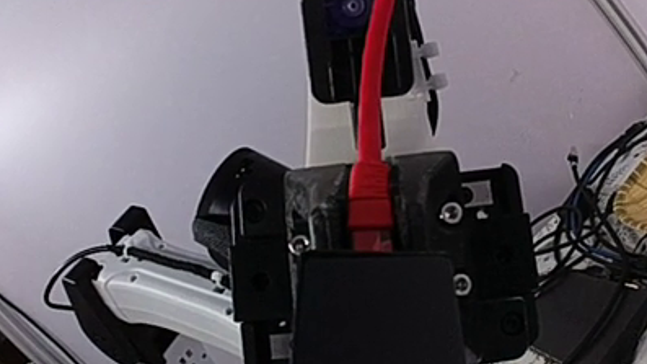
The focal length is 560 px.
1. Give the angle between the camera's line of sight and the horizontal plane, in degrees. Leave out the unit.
9
